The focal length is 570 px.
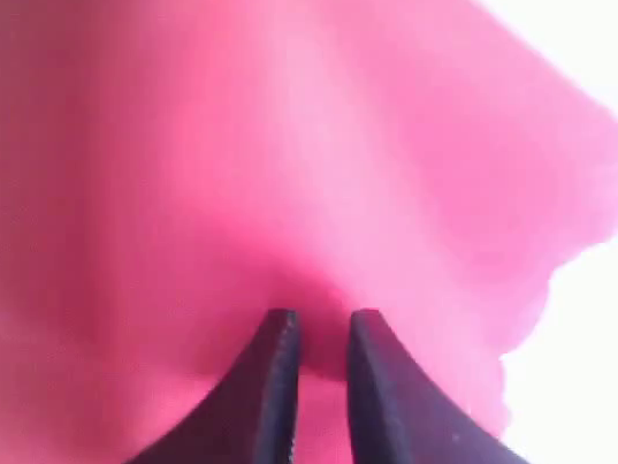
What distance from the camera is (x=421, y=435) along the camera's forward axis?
7.4cm

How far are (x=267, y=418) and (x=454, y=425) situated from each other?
0.025 m

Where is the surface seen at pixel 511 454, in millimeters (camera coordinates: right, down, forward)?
(24, 27, 70)

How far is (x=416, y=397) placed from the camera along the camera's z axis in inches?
3.31

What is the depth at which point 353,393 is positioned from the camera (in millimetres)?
108

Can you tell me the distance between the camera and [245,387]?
87mm

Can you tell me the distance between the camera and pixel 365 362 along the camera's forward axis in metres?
0.097

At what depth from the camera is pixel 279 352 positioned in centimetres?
9.7

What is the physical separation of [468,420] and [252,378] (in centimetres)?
3.2

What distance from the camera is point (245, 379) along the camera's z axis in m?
0.089

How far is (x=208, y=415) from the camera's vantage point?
0.261 feet

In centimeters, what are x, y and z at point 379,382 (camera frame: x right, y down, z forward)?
(1.1, 2.3, 8.8)

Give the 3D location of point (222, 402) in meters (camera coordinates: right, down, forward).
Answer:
(-0.012, 0.024, 0.083)

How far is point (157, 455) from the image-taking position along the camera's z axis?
0.229ft
